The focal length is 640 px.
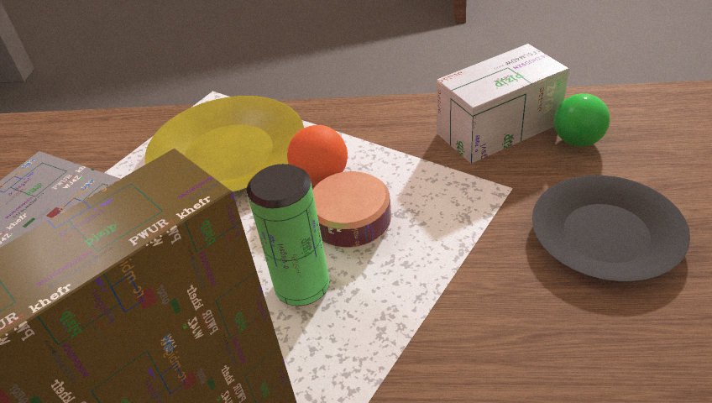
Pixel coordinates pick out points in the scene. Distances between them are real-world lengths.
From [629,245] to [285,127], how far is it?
41.1 centimetres

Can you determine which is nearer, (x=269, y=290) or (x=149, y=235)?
(x=149, y=235)

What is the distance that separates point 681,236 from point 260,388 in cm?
41.7

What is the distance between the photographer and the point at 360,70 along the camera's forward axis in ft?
6.654

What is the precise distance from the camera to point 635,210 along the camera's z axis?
635mm

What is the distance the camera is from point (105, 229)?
301 millimetres

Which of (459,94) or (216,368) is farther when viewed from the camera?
(459,94)

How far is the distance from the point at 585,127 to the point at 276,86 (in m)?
1.440

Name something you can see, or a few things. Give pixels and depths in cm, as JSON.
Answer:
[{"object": "box", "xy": [499, 102], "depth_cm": 68.1}, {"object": "ball", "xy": [317, 152], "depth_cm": 66.8}, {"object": "plate", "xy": [230, 137], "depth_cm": 79.2}]

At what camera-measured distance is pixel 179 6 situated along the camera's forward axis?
8.214 ft

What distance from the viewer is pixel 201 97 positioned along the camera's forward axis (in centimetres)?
200.1

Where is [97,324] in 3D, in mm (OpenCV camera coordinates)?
(-119, 56, 292)

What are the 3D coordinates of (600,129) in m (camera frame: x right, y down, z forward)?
(0.264, -0.077, 0.687)

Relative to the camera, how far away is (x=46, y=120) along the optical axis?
868 millimetres

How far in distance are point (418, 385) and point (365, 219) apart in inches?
6.72

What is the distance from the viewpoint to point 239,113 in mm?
817

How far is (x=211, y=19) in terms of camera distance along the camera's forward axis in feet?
7.847

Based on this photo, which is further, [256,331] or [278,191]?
[278,191]
